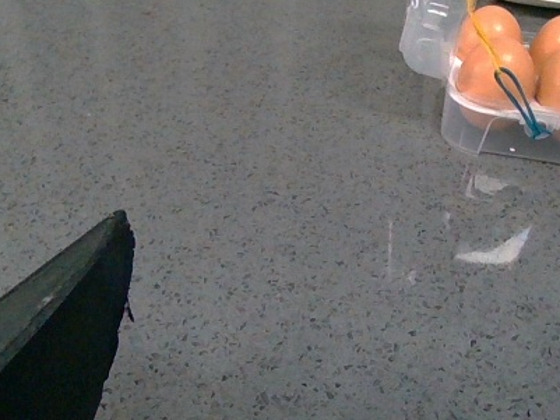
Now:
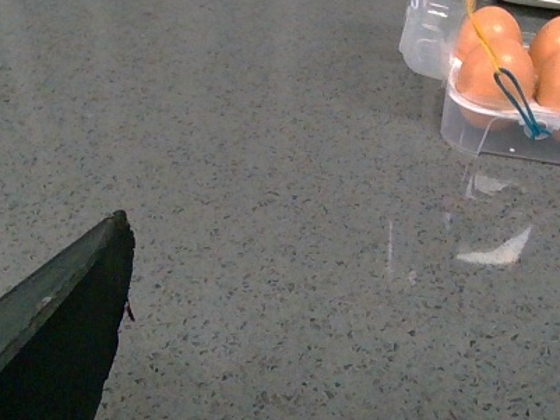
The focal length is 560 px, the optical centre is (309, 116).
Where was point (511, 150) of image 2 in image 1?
[512, 149]
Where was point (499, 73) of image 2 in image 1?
[499, 72]
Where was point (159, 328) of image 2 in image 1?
[159, 328]
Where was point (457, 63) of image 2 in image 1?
[457, 62]
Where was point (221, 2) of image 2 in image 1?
[220, 1]
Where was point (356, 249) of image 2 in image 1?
[356, 248]
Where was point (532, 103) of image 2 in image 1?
[533, 103]
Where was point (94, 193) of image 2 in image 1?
[93, 192]
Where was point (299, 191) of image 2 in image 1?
[299, 191]
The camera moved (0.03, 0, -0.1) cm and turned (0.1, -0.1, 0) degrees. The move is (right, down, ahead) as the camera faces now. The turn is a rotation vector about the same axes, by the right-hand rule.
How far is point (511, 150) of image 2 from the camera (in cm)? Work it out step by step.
Same point in image 1: (512, 149)
Lens distortion: small
Corrected for the turn = (512, 149) rotated by (-0.1, 0.1, 0) degrees = (513, 150)
Disparity in x = 513 - 511 = 2 px, too small to triangulate
Depth ≈ 31.7 cm
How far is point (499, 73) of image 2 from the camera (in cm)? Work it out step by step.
Same point in image 1: (499, 72)
Lens distortion: small
Corrected for the turn = (499, 72) rotated by (-0.1, 0.1, 0) degrees = (500, 73)
Disparity in x = 500 - 499 = 1 px, too small to triangulate
Depth ≈ 30.1 cm
